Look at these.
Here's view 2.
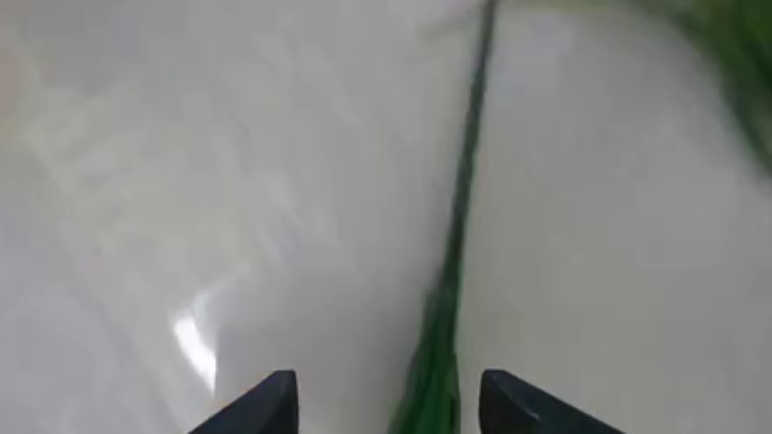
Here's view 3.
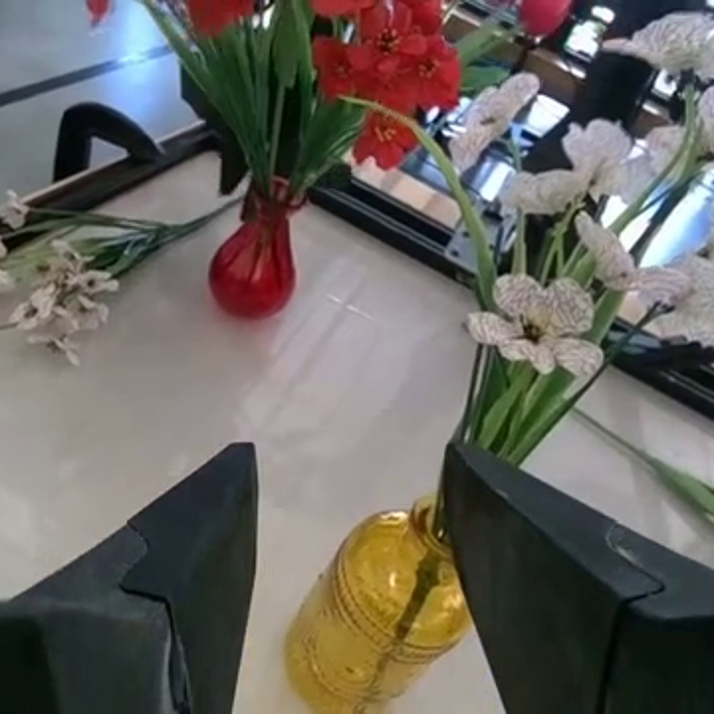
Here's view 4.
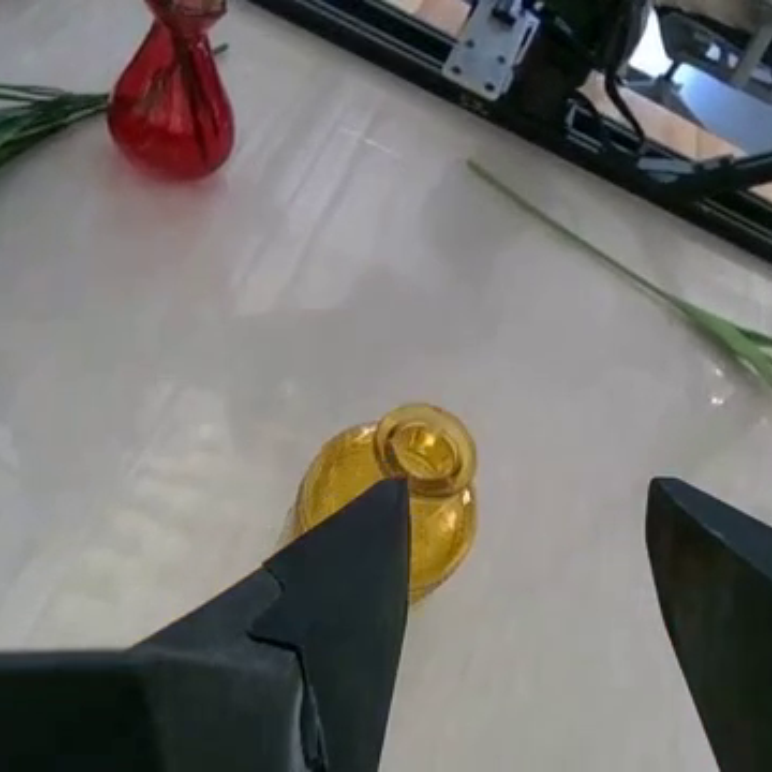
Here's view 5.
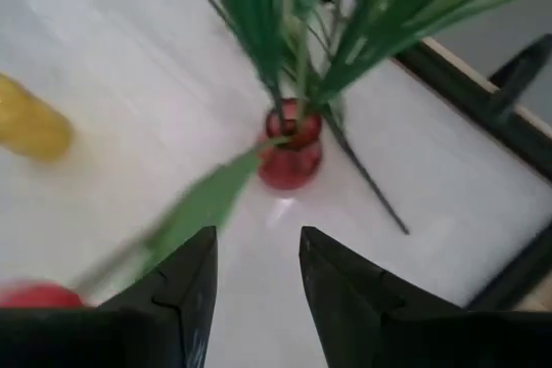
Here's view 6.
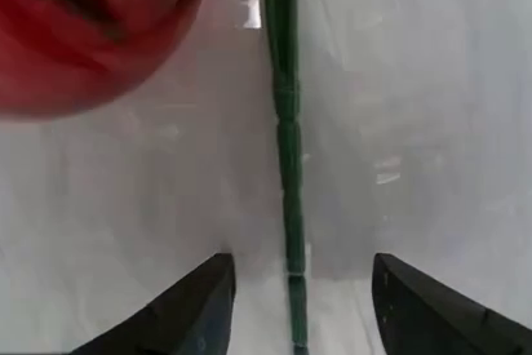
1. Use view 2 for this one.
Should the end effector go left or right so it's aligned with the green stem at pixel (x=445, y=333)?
right
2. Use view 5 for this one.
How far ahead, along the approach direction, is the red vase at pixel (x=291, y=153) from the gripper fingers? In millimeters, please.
177
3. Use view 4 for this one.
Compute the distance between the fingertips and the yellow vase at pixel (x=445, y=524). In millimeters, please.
127
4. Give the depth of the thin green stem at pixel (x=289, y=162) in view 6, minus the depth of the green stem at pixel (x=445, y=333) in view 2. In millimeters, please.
-103
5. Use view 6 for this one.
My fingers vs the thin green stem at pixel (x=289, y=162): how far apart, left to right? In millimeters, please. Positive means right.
-4
